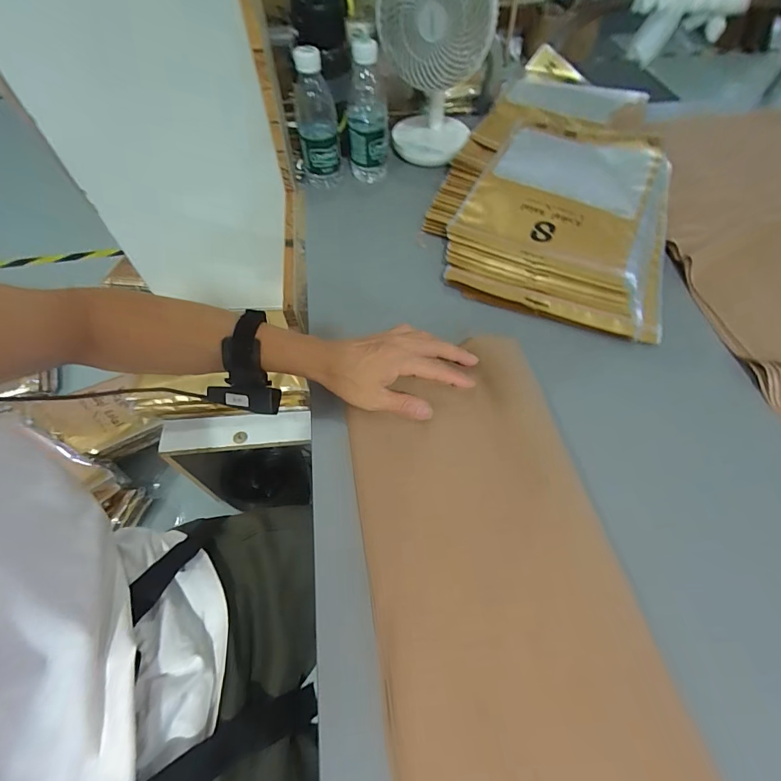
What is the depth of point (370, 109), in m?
0.568
